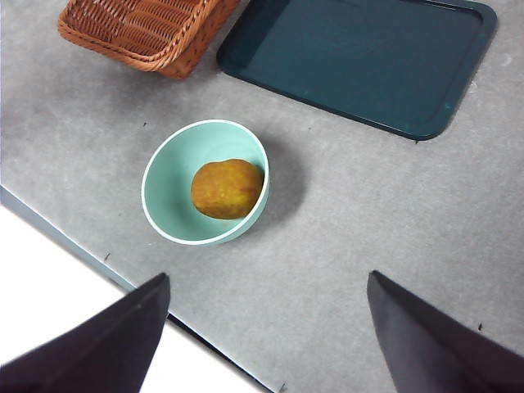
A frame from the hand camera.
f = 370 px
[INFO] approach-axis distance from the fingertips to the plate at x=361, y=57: 31 centimetres
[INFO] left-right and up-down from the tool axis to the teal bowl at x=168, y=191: Left 10 centimetres, down 5 centimetres
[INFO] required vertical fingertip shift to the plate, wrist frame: Up 7 centimetres
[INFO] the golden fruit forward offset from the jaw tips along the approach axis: 21 centimetres
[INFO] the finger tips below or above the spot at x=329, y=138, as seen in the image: Below
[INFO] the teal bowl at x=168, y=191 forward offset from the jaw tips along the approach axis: 23 centimetres
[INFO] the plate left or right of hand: Right
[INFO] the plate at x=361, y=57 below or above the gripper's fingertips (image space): Above
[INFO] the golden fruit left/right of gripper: Left
